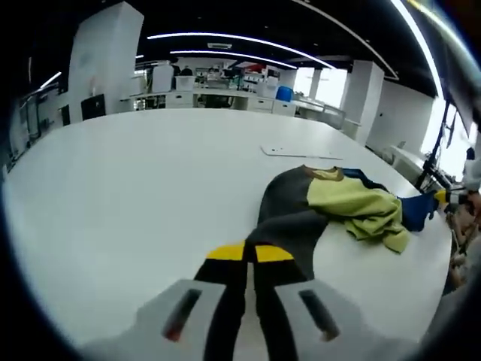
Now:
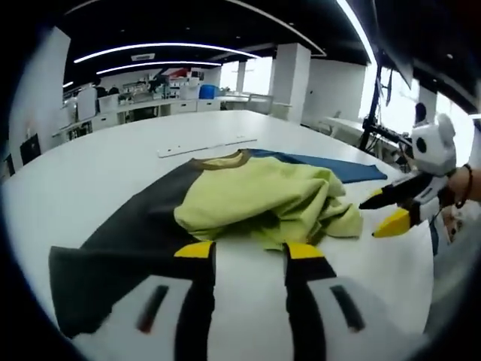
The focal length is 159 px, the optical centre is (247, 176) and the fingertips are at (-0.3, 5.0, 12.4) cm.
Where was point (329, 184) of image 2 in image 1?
[398, 210]
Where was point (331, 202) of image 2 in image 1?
[393, 222]
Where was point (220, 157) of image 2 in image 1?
[323, 170]
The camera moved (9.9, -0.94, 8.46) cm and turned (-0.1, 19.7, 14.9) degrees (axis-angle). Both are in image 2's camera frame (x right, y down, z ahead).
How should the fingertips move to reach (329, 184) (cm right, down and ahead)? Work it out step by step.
Match in image 1: (398, 210)
Lens distortion: too large to triangulate
Estimated depth ≈ 17.8 cm
Right of the camera ≈ 10.2 cm
Down from the camera ≈ 1.0 cm
From the fingertips = (right, down, depth) - fingertips = (10.2, 1.0, 17.8) - (-0.3, 5.0, 12.4) = (10.5, -4.0, 5.4) cm
If I closed now, would that point be between the fingertips? no
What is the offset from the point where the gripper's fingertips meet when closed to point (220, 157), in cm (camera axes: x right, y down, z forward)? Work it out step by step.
Match in image 1: (323, 170)
Lens distortion: too large to triangulate
Estimated depth ≈ 34.4 cm
Right of the camera ≈ -6.0 cm
Down from the camera ≈ -4.1 cm
From the fingertips = (right, down, depth) - fingertips = (-6.0, -4.1, 34.4) - (-0.3, 5.0, 12.4) = (-5.7, -9.1, 22.0) cm
If I closed now, would that point be between the fingertips? no
